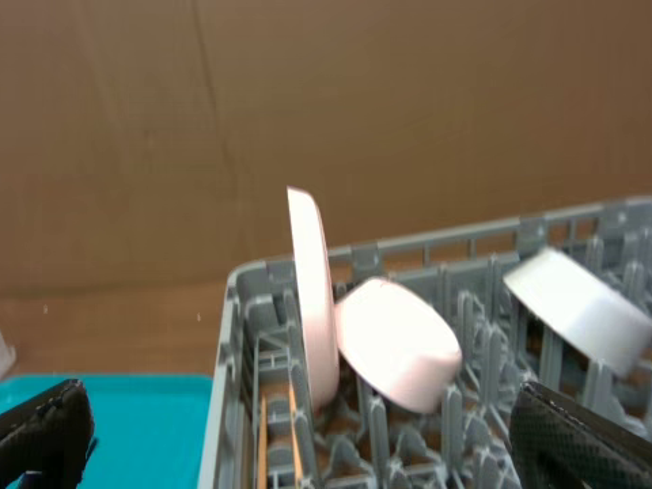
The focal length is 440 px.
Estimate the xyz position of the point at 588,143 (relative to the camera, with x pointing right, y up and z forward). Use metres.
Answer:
(0.334, 0.129, 0.580)

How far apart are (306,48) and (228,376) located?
0.397m

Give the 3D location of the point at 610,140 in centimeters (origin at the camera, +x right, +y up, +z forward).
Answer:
(36.0, 13.2, 57.8)

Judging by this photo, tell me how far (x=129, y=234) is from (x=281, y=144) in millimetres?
272

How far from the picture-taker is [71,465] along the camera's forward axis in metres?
0.085

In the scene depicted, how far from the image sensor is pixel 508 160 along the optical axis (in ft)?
1.937

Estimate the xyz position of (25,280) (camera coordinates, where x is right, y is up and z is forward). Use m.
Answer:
(-0.494, -0.059, 0.689)

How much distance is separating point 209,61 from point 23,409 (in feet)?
1.772

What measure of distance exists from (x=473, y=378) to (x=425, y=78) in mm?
354

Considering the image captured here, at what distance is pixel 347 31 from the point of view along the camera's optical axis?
1.722ft

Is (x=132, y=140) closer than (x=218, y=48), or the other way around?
(x=218, y=48)

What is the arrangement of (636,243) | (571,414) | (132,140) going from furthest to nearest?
(132,140) → (636,243) → (571,414)

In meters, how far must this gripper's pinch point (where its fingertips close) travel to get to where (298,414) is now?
0.216

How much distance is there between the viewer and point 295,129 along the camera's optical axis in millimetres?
576

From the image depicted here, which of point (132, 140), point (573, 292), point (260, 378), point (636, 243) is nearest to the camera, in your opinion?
point (573, 292)

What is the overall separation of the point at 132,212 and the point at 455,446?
0.524 m

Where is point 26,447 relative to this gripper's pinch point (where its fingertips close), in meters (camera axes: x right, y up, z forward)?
(-0.044, 0.000, -0.024)

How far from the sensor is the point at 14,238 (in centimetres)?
65.5

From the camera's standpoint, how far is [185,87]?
553 mm

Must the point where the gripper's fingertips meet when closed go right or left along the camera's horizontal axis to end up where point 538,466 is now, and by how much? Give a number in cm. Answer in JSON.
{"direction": "right", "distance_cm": 4.7}

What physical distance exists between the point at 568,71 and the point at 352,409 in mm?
469

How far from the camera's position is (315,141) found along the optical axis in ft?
1.912

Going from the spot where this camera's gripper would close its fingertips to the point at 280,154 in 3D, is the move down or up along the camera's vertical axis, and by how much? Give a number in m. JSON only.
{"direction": "up", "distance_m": 0.156}

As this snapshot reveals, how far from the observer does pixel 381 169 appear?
0.597 metres

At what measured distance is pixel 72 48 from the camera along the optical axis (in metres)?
0.533

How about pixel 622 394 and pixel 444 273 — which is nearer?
pixel 622 394

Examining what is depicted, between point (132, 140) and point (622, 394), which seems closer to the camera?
point (622, 394)
